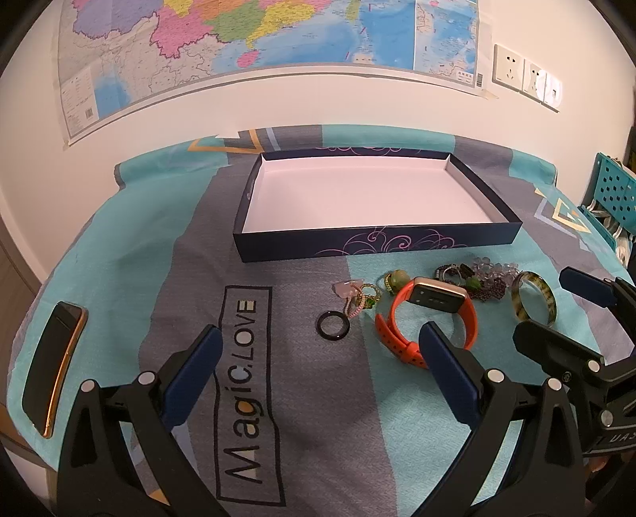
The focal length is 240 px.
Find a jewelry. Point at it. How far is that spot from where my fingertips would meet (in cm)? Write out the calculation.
Where the fingertips would meet: pixel (319, 320), depth ≈ 13.1 cm
Jewelry: pixel (338, 315), depth ≈ 17.0 cm
Ahead = object depth - fingertip depth = 17.0 - 13.1 = 3.9 cm
Right of the fingertips ≈ 1.4 cm
Down from the fingertips ≈ 0.7 cm
Distance = √(ahead² + right² + down²) = √(3.9² + 1.4² + 0.7²) = 4.2 cm
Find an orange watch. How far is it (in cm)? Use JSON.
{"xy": [422, 291], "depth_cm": 16.3}
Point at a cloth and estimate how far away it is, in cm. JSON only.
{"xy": [354, 431], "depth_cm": 11.1}
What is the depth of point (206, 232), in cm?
23.8
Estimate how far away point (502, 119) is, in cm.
34.6
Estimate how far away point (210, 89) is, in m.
0.32
